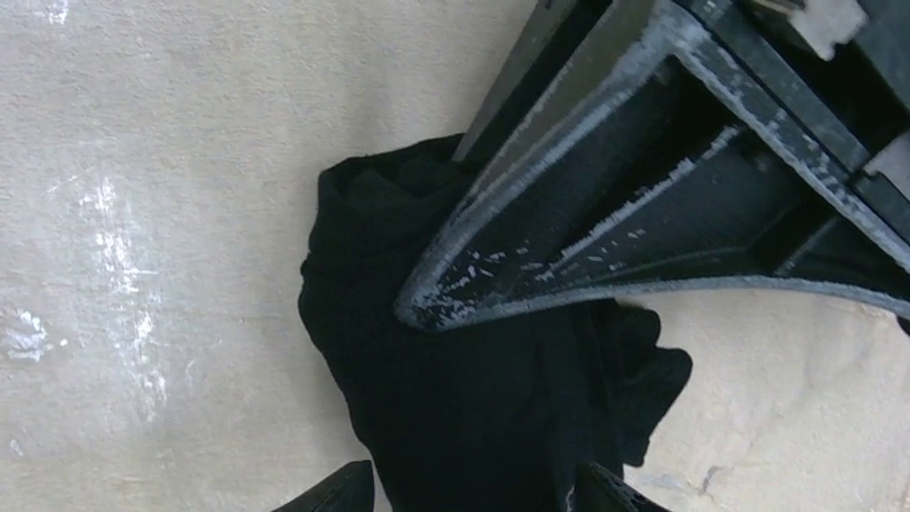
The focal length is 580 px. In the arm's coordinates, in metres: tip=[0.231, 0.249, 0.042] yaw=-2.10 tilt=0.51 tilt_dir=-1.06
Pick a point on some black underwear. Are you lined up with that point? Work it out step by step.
Black underwear: at (468, 441)
Spot straight below the gripper: (469, 464)
Gap right in the image ≈ 0.000 m
Gap up in the image ≈ 0.007 m
Image right, in the arm's axes = (cos(yaw), sin(yaw)) = (cos(-2.10), sin(-2.10)) = (-0.505, -0.863)
Image up, in the arm's axes = (-sin(yaw), cos(yaw)) = (0.863, -0.505)
Move = gap right × image right + gap up × image up = 0.000 × (-0.505, -0.863) + 0.007 × (0.863, -0.505) = (0.006, -0.004) m
New position = tip + move = (0.231, 0.249) + (0.006, -0.004) = (0.237, 0.245) m
Length of the move = √(0.006² + (-0.004)²) = 0.007 m
Lined up (within 0.02 m)? 0.007 < 0.02, so yes
